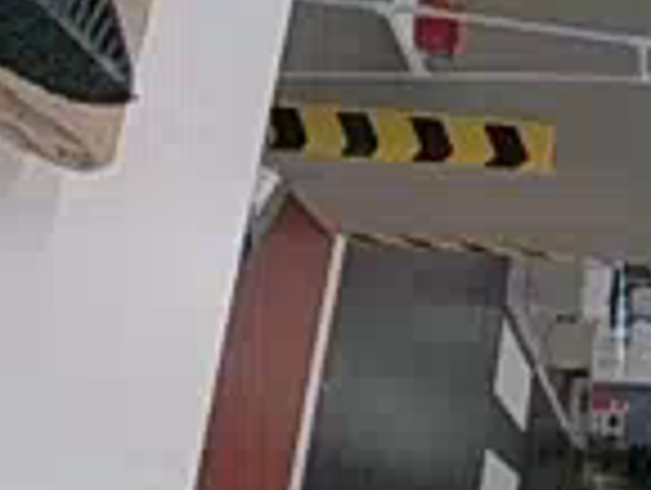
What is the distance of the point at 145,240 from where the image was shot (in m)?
0.60

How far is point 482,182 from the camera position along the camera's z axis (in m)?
2.57

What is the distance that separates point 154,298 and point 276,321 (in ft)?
7.83

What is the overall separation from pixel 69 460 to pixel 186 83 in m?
0.24

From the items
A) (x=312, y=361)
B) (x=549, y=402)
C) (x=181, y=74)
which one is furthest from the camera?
(x=549, y=402)

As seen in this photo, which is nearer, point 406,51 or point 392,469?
point 406,51

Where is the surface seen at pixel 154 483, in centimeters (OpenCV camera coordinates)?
(-10.5, 15.0, 63.1)

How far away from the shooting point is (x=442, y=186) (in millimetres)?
2659

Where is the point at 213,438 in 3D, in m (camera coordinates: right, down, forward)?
(-0.289, 0.515, 2.654)

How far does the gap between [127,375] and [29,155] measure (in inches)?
5.99

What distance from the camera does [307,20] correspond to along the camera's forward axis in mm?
2646

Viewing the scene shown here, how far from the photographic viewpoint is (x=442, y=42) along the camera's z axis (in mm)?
2296

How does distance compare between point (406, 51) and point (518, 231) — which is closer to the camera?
point (406, 51)

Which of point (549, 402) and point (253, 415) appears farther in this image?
point (549, 402)

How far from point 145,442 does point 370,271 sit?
3.23m

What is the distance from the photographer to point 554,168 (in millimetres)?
2386

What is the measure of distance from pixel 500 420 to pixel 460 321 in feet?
6.33

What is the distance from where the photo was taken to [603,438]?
42.255ft

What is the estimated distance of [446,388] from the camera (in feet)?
17.24

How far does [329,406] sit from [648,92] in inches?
67.82

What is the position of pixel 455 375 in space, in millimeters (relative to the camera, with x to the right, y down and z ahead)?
(739, 739, 5480)

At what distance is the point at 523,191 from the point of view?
2565 mm

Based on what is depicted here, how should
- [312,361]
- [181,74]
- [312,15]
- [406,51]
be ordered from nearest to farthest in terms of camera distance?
1. [181,74]
2. [406,51]
3. [312,15]
4. [312,361]
